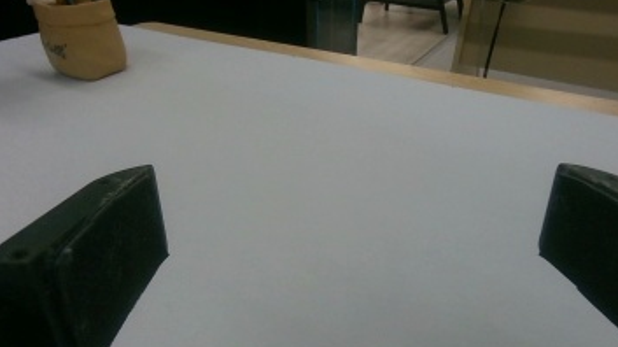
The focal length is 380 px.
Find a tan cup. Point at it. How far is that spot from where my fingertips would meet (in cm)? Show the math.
Where the fingertips would meet: at (355, 209), depth ≈ 11.2 cm
Tan cup: at (79, 28), depth ≈ 38.7 cm
Forward = object depth - fingertip depth = 38.7 - 11.2 = 27.5 cm
Right of the fingertips ≈ -26.0 cm
Down from the fingertips ≈ -16.9 cm
Distance = √(forward² + right² + down²) = √(27.5² + (-26.0)² + (-16.9)²) = 41.4 cm
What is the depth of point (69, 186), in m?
0.262
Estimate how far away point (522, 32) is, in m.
1.358
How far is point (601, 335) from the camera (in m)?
0.167
